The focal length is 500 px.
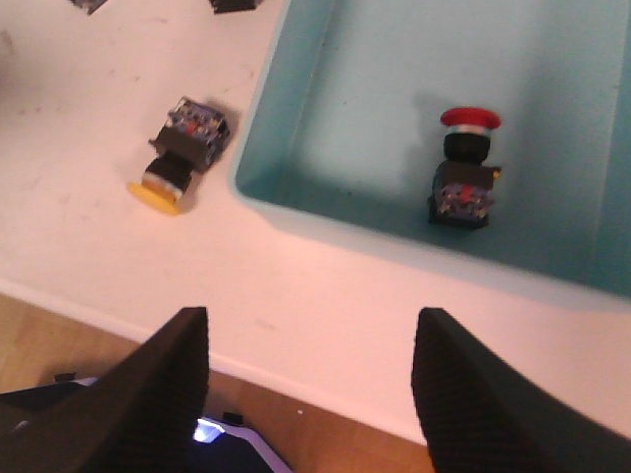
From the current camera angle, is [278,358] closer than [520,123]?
Yes

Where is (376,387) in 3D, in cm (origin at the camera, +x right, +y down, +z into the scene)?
(4.0, 9.9, 33.2)

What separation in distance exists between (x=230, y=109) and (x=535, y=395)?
32.8cm

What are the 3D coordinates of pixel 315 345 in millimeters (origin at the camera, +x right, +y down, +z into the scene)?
(0, 72, 338)

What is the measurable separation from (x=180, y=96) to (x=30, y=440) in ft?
1.117

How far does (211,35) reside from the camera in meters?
0.381

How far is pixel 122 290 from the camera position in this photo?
1.129 feet

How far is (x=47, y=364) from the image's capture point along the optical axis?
41.00 inches

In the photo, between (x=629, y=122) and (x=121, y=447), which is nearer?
(x=121, y=447)

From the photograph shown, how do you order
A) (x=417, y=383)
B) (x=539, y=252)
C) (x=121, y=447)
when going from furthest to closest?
1. (x=539, y=252)
2. (x=417, y=383)
3. (x=121, y=447)

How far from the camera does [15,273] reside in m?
0.345

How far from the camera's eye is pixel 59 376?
1.038 m

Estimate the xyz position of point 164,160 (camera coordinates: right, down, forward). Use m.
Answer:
(-0.100, -0.051, 0.332)

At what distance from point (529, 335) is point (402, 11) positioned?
25.1 centimetres

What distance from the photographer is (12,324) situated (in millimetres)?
1050

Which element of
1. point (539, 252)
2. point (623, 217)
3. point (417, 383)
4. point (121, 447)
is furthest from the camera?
point (539, 252)

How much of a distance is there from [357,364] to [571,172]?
19.8 centimetres

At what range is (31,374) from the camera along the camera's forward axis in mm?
1037

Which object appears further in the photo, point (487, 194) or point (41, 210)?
point (41, 210)

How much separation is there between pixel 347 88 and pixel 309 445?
2.812 ft

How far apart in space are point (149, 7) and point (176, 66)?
0.178 ft

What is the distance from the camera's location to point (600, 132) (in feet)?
1.172

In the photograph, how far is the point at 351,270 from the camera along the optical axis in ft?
1.135
